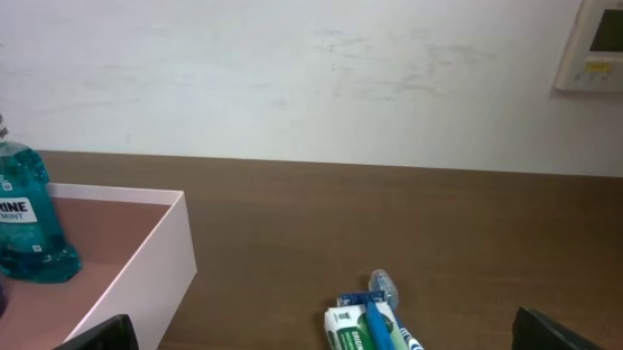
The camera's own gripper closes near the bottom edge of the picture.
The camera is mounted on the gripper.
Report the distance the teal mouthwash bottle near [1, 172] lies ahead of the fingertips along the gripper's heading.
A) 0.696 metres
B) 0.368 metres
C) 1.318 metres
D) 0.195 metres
D
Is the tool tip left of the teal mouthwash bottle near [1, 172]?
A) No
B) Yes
A
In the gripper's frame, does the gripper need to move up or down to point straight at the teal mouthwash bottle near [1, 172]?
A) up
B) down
B
